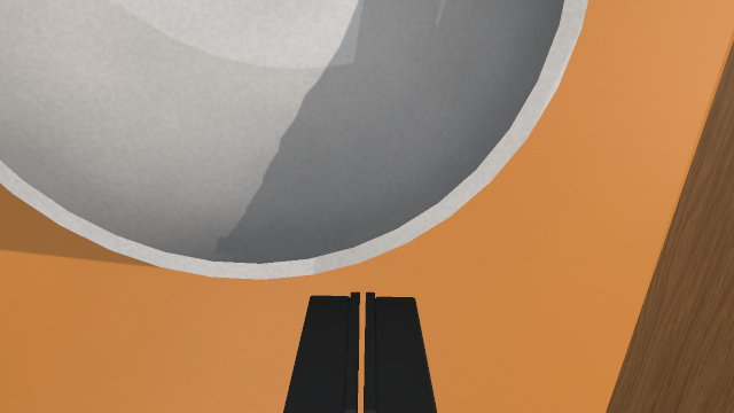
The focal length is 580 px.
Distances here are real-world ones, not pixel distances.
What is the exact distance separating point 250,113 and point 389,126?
0.03m

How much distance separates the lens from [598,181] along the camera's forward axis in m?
0.12

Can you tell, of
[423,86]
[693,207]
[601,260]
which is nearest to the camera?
[423,86]

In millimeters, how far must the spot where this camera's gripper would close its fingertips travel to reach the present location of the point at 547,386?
63

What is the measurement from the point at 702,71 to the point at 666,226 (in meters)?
0.03

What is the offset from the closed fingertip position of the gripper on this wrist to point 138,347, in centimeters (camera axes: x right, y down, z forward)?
(-5.2, 1.1, 3.2)

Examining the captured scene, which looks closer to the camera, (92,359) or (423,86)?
(423,86)

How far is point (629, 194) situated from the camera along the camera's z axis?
11.8cm

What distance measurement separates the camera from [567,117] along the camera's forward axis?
0.11m

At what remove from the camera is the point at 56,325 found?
13.3 cm

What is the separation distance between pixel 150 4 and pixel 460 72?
0.05 m

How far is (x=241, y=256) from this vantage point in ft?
0.30

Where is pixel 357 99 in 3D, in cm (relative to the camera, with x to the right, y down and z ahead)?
(-0.2, -1.9, 10.2)

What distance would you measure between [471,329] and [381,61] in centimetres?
6.7

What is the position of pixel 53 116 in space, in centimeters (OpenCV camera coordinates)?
(-5.0, -1.4, 9.2)

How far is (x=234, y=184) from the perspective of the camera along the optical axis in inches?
4.02

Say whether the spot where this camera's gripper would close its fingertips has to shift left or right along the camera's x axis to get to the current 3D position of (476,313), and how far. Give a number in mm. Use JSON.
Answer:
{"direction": "right", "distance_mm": 26}

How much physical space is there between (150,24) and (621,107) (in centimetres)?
8.6

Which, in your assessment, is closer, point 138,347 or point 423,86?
point 423,86

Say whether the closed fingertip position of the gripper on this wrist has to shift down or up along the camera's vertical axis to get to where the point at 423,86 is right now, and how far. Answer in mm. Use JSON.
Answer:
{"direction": "up", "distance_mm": 42}

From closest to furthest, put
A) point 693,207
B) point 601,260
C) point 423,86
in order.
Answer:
1. point 423,86
2. point 601,260
3. point 693,207

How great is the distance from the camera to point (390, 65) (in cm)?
10.0

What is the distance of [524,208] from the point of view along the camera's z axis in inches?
4.71

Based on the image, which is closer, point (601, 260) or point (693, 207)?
point (601, 260)

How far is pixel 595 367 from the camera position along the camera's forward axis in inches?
5.52

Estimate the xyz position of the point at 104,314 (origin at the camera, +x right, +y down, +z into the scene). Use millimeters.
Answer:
(-59, 24, 132)

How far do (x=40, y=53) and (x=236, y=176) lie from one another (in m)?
0.04
